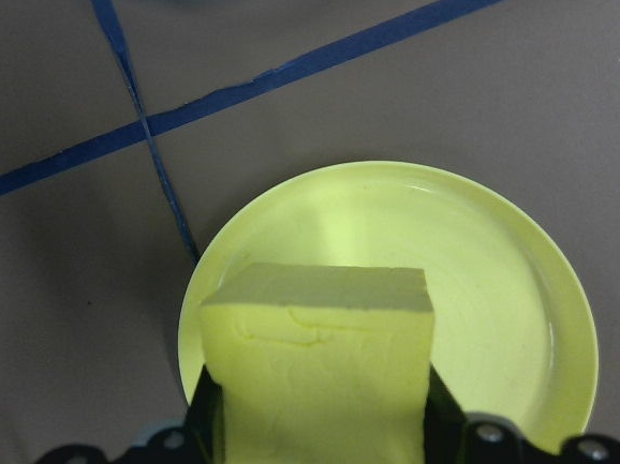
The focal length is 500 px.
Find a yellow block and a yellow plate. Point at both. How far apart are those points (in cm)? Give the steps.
Yellow block: pixel (321, 363), depth ~ 13.3 cm
Yellow plate: pixel (492, 270), depth ~ 23.3 cm
Offset in the image plane ~ 8.9 cm
Depth offset = 23.3 - 13.3 = 10.0 cm
Distance = sqrt(offset in the image plane**2 + depth offset**2) = sqrt(8.9**2 + 10.0**2) = 13.4 cm
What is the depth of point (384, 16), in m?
0.23
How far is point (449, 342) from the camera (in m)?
0.24
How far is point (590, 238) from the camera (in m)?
0.23
